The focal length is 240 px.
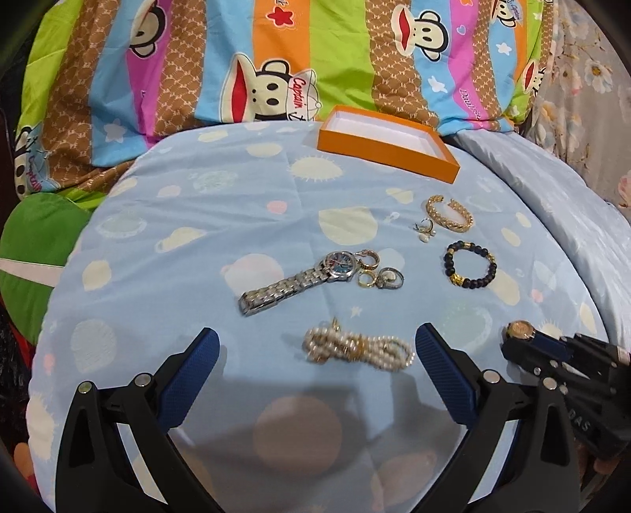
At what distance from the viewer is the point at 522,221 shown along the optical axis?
268 millimetres

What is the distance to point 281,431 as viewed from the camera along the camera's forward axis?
102 millimetres

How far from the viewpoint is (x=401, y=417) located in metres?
0.109

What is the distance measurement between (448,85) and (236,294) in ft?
2.433

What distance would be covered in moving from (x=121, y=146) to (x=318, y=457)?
621 millimetres

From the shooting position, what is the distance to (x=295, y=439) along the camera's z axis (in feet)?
0.325

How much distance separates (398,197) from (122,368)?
0.294 meters

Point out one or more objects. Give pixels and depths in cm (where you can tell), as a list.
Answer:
- pearl bracelet [357, 347]
- green cushion [36, 245]
- silver watch [300, 282]: 16.3 cm

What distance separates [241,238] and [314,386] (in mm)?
125

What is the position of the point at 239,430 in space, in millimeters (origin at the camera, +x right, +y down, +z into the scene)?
(-40, 91, 99)

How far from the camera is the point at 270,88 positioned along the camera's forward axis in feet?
1.310

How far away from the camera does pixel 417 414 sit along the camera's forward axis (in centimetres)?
11.0

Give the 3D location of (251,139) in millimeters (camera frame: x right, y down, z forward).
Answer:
(-95, -172, 322)

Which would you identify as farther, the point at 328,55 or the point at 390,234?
the point at 328,55

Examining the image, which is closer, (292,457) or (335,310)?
(292,457)

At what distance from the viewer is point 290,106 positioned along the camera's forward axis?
1.406ft

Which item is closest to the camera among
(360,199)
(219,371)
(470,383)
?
(470,383)

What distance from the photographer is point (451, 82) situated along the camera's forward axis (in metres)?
0.481
